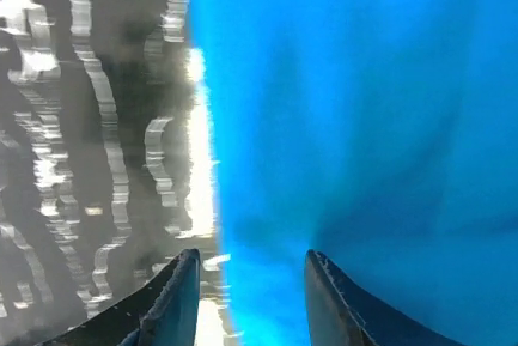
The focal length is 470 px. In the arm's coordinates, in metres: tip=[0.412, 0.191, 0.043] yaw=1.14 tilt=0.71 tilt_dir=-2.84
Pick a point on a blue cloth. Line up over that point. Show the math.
Blue cloth: pixel (420, 70)
Going straight down, the gripper lands at: (285, 233)
Gap right in the picture ≈ 0.040 m
Gap up in the picture ≈ 0.059 m
Picture right, in the arm's axes = (cos(yaw), sin(yaw)) = (cos(1.14), sin(1.14)) = (0.418, 0.909)
Picture up, in the arm's axes = (-sin(yaw), cos(yaw)) = (-0.909, 0.418)
Move = gap right · picture right + gap up · picture up = 0.040 · (0.418, 0.909) + 0.059 · (-0.909, 0.418) = (-0.037, 0.061) m
Goal = tip + move = (0.412, 0.191) + (-0.037, 0.061) = (0.375, 0.252) m
Distance to move = √((-0.037)² + 0.061²) = 0.071 m
Lined up to begin with (within 0.02 m)? 0.071 ≥ 0.02, so no
